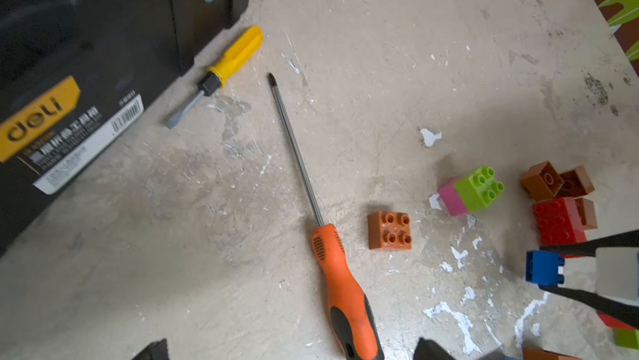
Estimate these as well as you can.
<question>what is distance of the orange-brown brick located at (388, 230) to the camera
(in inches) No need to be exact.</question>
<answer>9 in</answer>
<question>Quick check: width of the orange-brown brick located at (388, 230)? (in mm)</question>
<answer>38 mm</answer>
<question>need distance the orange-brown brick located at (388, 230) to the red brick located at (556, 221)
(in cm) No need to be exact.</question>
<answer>22 cm</answer>
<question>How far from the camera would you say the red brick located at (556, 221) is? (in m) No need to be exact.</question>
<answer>0.30 m</answer>
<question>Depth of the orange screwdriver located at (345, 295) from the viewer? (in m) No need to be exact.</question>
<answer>0.20 m</answer>
